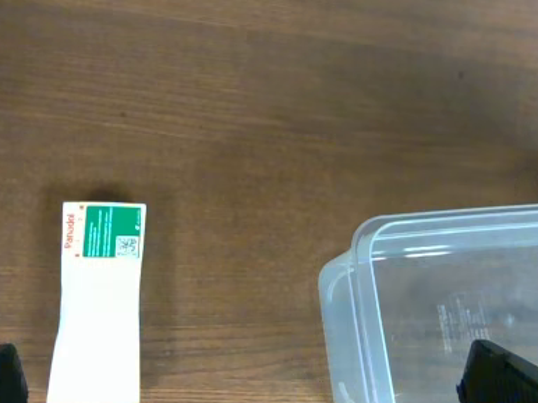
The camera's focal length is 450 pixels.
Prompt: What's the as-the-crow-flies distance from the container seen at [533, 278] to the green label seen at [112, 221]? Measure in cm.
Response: The estimated distance from the green label seen at [112, 221] to the container seen at [533, 278] is 32.6 cm.

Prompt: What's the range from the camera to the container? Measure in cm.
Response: From the viewpoint of this photo, the container is 36.0 cm away.

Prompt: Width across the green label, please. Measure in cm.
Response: For the green label, the width is 3.3 cm.

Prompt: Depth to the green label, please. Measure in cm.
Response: The estimated depth of the green label from the camera is 28.3 cm.

